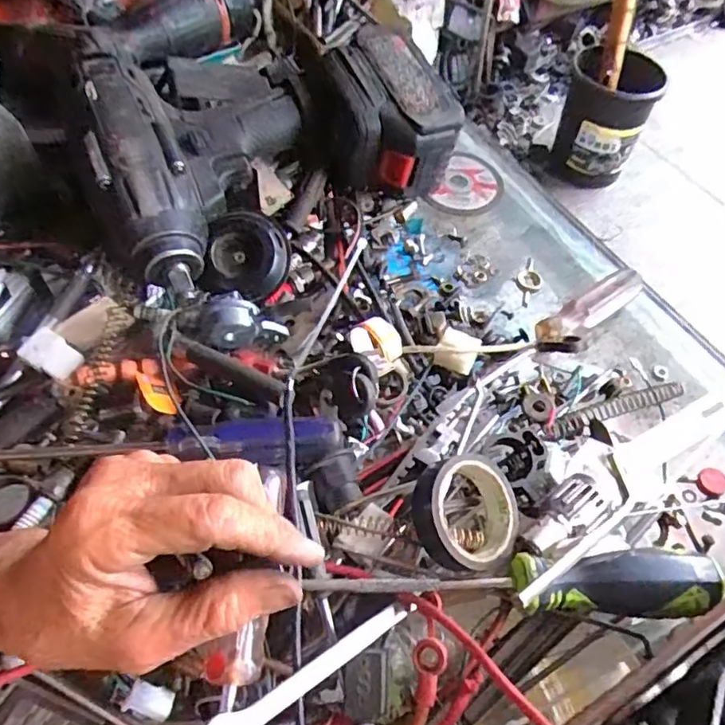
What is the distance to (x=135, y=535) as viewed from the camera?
197 mm

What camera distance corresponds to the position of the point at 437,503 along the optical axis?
27.9cm

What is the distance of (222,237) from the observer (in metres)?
0.425

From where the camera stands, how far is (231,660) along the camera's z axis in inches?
9.49

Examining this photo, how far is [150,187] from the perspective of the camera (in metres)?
0.388

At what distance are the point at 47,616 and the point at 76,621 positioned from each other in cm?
1.1

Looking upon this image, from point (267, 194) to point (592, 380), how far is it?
0.271 metres

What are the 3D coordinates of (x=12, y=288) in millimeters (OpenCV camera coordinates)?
(-233, -48, 412)

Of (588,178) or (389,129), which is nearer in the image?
(389,129)

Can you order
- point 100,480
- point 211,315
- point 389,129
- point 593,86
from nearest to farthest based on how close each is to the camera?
point 100,480, point 211,315, point 389,129, point 593,86

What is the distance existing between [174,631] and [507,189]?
1.394ft

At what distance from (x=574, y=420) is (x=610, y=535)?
0.080 metres

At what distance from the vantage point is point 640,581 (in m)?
0.265

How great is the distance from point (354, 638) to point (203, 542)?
0.106 metres

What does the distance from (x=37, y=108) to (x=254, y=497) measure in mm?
494

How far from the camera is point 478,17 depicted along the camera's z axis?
213.0cm

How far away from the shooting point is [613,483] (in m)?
0.332

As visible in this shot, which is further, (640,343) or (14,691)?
(640,343)

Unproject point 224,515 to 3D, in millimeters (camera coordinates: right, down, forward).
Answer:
(-47, 53, 200)

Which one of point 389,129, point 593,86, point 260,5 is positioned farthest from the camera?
point 593,86

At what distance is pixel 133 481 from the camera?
0.215 metres

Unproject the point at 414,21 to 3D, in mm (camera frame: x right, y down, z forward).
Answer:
(181, -1132, 2030)

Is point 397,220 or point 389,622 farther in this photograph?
point 397,220
